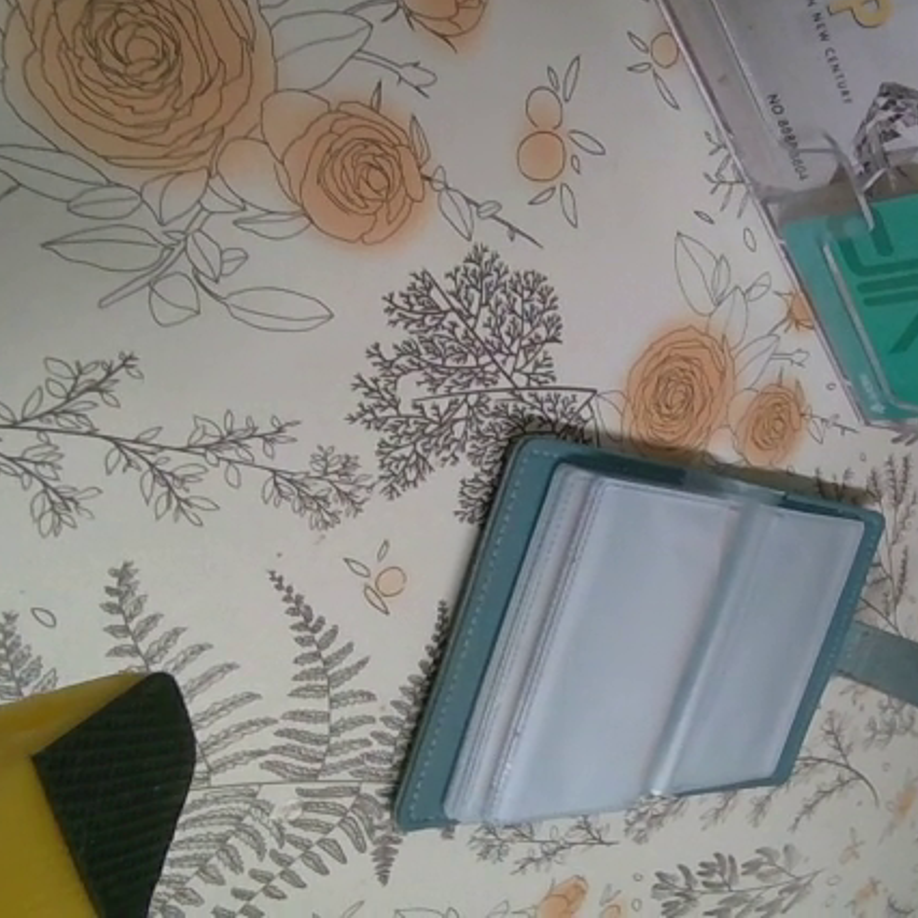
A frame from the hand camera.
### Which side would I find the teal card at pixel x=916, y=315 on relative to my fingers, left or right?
right

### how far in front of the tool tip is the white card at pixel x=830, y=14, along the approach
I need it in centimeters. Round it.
~13 cm

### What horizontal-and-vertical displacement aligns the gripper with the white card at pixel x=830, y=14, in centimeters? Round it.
right 5 cm; up 7 cm

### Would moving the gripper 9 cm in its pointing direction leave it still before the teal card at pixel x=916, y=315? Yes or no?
yes

